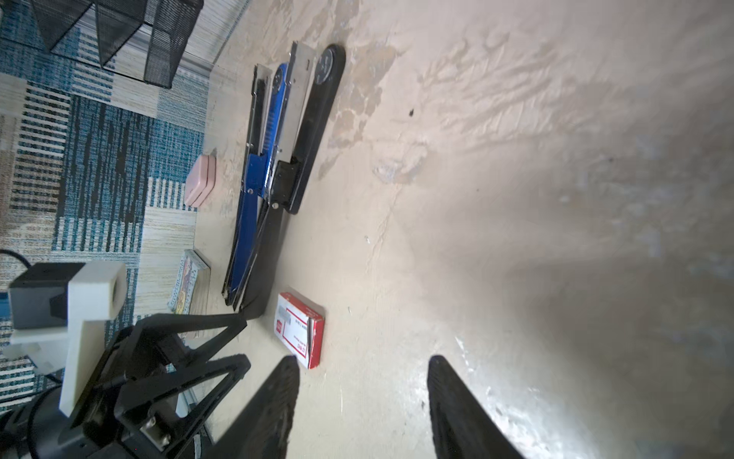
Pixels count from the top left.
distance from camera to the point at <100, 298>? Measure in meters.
Depth: 0.166m.

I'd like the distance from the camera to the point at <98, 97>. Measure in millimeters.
590mm.

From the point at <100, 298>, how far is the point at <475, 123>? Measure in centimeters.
approx 24.9cm

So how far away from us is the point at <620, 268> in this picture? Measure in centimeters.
9.2cm or so.

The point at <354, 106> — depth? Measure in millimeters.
212mm, roughly.

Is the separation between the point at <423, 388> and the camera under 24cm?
Yep.

